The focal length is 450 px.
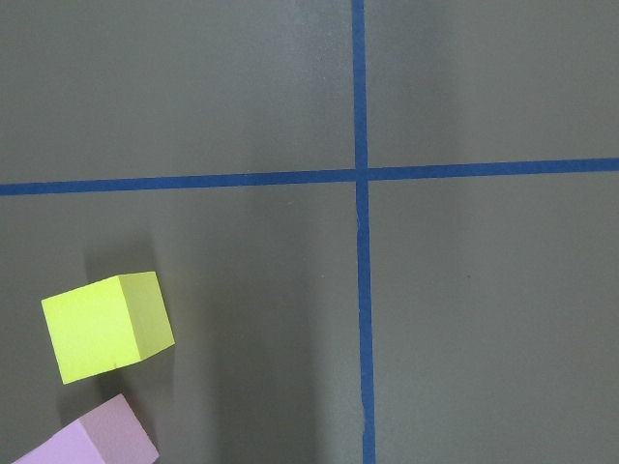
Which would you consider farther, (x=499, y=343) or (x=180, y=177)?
(x=180, y=177)

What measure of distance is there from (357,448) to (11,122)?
405 millimetres

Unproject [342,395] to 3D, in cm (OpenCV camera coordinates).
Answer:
(2.6, 13.2, 35.4)

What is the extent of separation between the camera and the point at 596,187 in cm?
34.2

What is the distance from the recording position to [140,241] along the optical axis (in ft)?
1.235

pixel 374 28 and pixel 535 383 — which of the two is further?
pixel 374 28

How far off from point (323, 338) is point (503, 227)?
0.546ft

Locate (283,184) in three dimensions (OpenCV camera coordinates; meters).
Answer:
(-0.021, -0.038, 0.366)

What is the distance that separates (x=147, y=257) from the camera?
0.375m

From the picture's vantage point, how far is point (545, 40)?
0.350 m

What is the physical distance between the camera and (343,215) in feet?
1.183

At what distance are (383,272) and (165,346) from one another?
18.2cm

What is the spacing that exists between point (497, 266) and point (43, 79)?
415mm

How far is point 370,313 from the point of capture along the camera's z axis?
35.5 centimetres

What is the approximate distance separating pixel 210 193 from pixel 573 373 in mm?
318

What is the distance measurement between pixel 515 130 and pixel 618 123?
0.252ft

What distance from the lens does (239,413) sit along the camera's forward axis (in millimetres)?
362

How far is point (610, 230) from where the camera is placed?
34.0cm

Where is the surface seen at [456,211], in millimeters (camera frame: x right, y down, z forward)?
(115, -15, 352)

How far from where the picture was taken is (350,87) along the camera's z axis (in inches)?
14.33
